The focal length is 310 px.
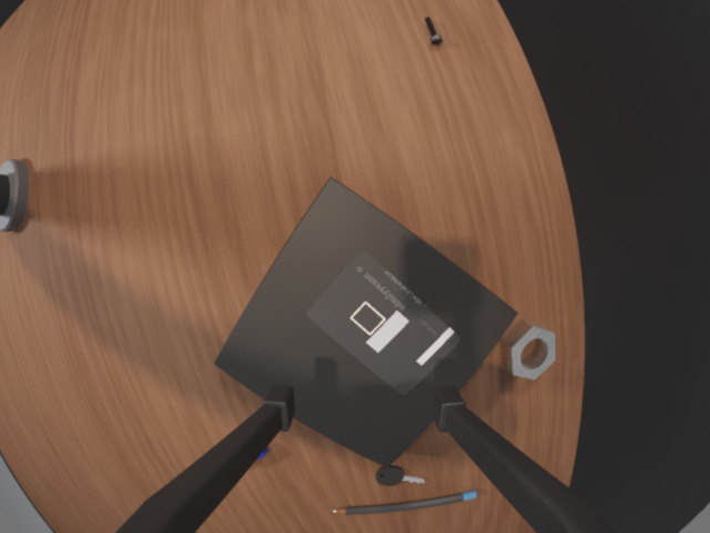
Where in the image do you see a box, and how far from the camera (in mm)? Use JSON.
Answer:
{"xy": [325, 365], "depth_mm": 193}

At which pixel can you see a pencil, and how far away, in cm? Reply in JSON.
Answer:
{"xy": [407, 504], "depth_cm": 22.9}

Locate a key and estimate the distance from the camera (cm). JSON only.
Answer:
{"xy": [394, 476], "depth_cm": 22.8}

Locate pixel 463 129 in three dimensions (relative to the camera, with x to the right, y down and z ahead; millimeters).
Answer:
(78, -99, 201)

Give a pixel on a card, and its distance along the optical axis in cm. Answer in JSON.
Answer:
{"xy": [383, 324], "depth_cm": 18.9}

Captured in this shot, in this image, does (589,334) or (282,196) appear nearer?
(282,196)

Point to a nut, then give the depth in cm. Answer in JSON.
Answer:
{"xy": [538, 354], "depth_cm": 20.8}

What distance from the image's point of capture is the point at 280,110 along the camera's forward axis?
0.20 metres

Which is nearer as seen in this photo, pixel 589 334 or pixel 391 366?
pixel 391 366

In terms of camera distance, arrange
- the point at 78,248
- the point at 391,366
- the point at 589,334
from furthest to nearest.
the point at 589,334
the point at 78,248
the point at 391,366

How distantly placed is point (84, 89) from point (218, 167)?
21.4cm

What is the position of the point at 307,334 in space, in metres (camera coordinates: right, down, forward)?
(-0.030, 0.043, 0.191)

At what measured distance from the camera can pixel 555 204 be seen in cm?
20.4

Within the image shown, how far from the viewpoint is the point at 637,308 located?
3.337 feet

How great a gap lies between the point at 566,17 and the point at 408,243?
1.65 meters

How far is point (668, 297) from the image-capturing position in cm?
100.7

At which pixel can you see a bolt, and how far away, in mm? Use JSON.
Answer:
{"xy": [433, 32], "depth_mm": 186}

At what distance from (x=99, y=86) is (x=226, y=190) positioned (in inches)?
8.06

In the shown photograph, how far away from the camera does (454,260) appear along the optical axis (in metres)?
0.21

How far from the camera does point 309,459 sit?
231 mm

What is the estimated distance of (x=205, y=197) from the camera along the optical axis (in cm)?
21.0

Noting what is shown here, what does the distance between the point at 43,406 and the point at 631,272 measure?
182.6cm

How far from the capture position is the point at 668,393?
1063 millimetres
